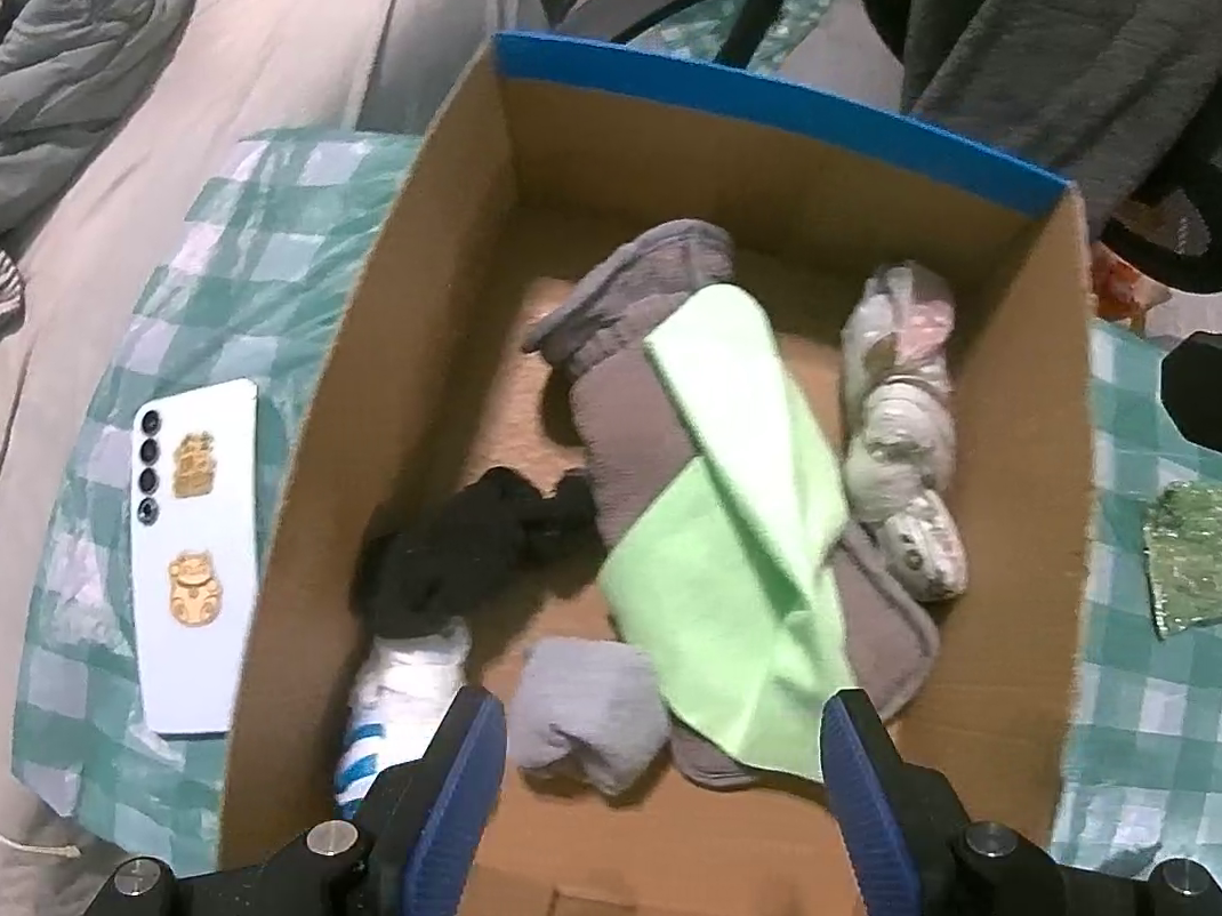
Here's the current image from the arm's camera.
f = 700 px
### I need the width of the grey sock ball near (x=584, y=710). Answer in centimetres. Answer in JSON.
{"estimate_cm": 5.7}

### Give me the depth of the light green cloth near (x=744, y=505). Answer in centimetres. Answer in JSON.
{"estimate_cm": 22.2}

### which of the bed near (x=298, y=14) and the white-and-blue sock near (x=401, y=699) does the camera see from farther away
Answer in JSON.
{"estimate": "bed"}

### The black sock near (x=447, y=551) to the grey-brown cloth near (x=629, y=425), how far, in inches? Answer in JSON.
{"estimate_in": 3.0}

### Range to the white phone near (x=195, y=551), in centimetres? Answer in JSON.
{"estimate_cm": 26.6}

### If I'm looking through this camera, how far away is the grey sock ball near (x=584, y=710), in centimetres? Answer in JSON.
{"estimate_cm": 22.4}

